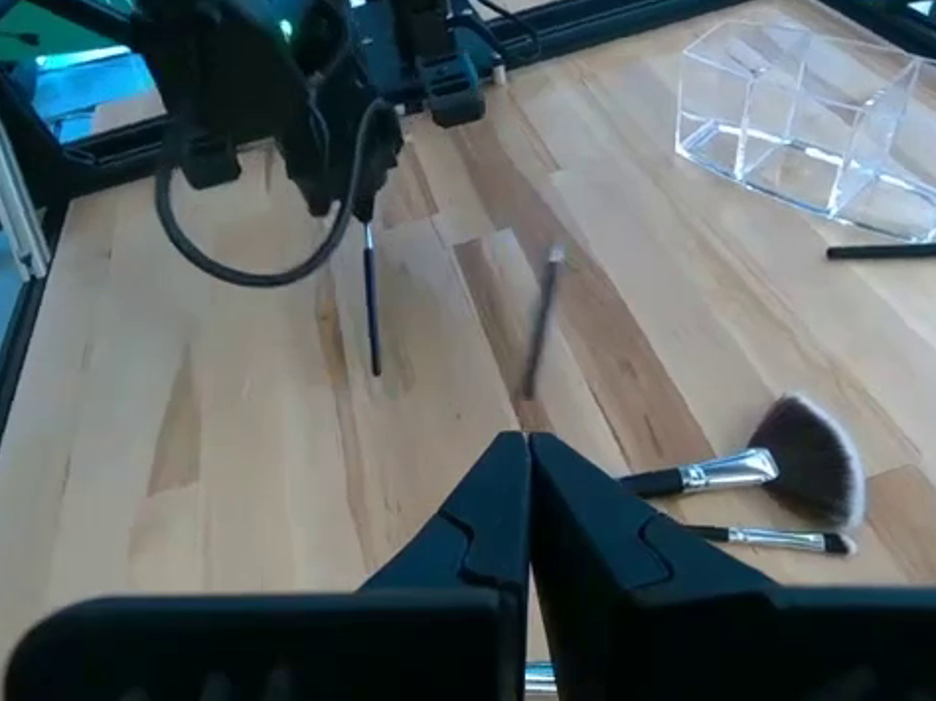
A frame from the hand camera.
1. Does the TCP fall short of the silver ferrule at (x=749, y=467) after 0.13 m along its heading? (Y/N)
Y
2. sideways and vertical correction to aim the gripper at the brush at (x=798, y=457), in m?
Jog 0.143 m to the right and 0.100 m down.
3. Give me the side offset to the silver ferrule at (x=749, y=467), measured from the fingertips. Use m.
Roughly 0.120 m to the right for the silver ferrule at (x=749, y=467).
4. Along the approach vector, what's the offset from the TCP to the brush at (x=798, y=457), in m?
0.169 m more.
5. To have my jaws aim straight at the silver ferrule at (x=749, y=467), which way in my camera view: up or down?
Down from the camera's view.
